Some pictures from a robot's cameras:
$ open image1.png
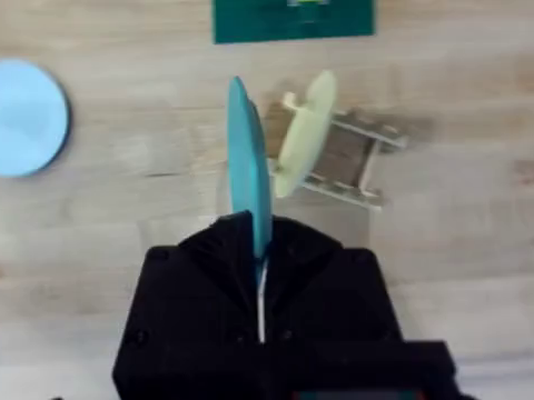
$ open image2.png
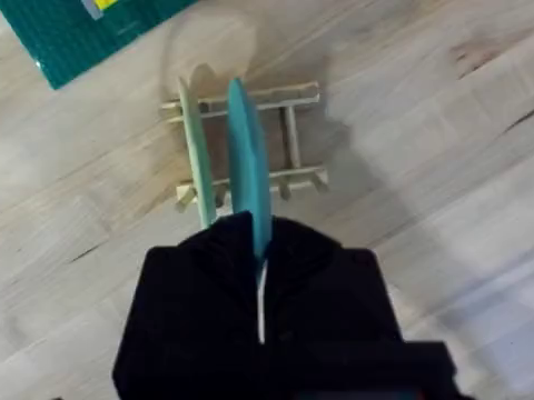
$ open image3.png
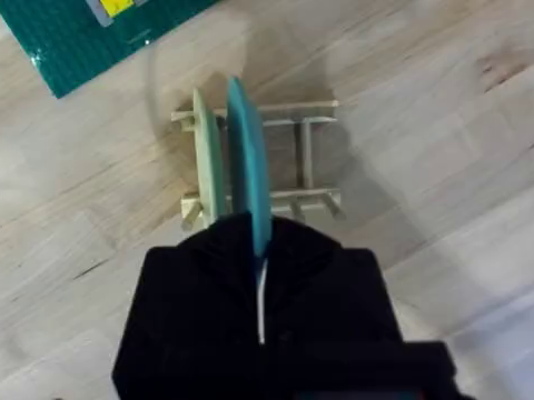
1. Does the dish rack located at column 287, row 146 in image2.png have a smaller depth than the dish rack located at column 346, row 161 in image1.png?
Yes.
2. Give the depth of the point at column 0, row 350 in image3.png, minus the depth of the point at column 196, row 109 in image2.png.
11.8 cm.
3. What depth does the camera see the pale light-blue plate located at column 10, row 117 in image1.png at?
Around 40.4 cm.
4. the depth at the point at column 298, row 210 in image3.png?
Around 33.2 cm.
